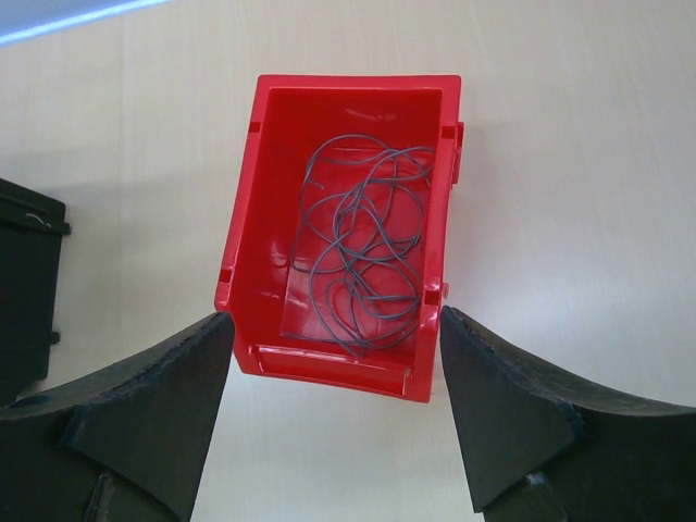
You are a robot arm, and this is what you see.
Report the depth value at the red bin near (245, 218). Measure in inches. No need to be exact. approx. 9 inches
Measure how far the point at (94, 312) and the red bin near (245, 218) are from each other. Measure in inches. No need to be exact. approx. 7 inches
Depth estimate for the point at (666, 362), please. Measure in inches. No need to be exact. approx. 10 inches
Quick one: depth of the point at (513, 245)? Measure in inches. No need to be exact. approx. 11 inches
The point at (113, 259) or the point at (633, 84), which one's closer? the point at (633, 84)
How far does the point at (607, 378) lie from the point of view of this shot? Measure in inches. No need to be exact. approx. 10 inches
